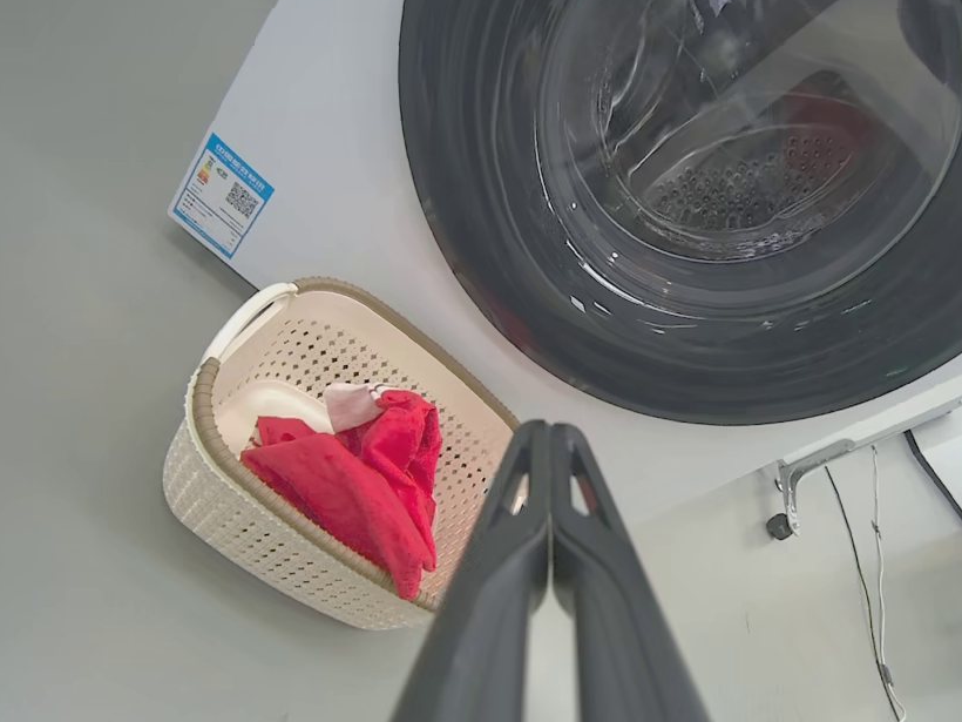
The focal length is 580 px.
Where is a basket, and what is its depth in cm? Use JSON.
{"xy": [310, 336], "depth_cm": 49.9}
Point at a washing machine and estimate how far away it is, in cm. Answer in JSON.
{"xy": [764, 181], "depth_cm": 44.8}
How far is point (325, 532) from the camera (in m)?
0.375
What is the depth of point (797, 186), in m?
0.443
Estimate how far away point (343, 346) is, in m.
0.514
